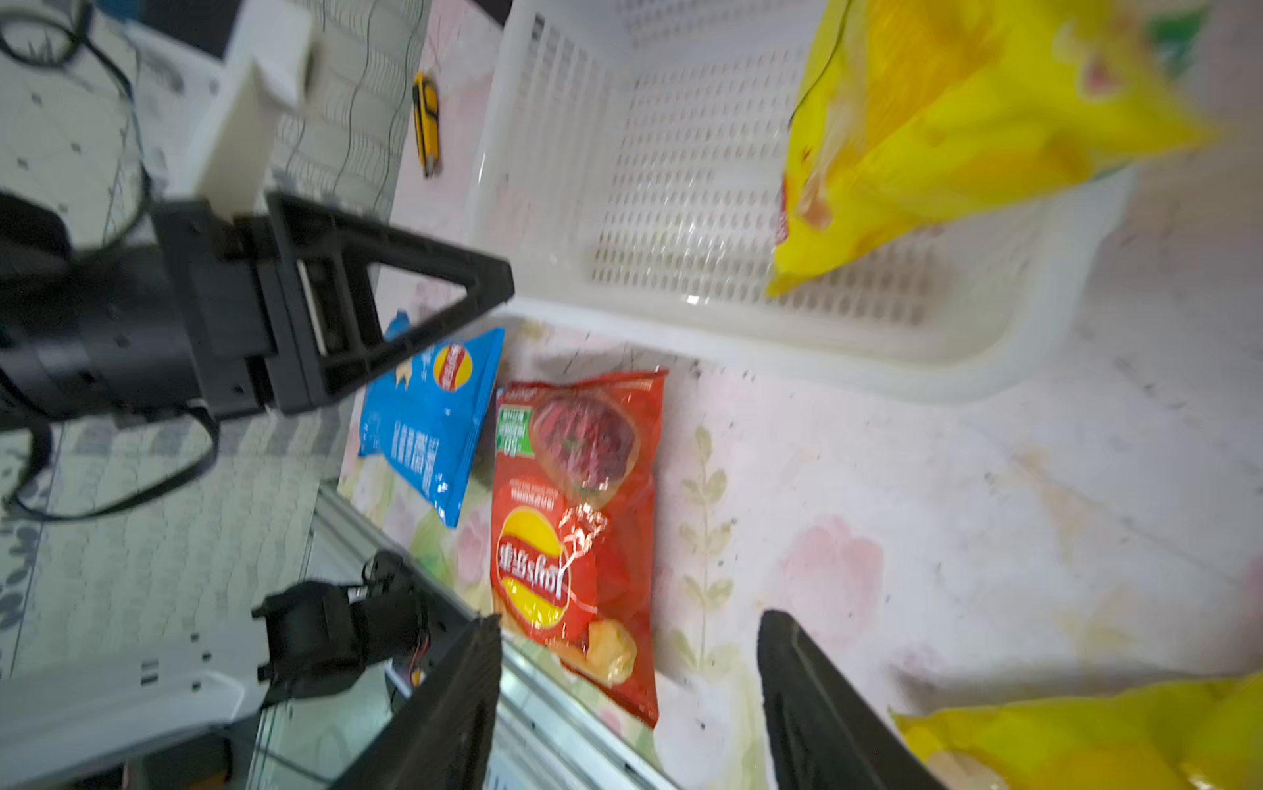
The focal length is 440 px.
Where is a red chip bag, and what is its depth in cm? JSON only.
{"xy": [576, 437], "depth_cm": 30.0}
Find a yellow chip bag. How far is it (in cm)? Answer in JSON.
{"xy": [971, 105], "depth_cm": 12.0}
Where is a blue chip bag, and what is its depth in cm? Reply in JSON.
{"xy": [427, 404], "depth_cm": 41.4}
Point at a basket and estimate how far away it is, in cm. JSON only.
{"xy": [625, 199], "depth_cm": 38.7}
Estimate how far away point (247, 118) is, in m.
0.16
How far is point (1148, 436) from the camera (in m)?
0.20
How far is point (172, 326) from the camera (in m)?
0.15
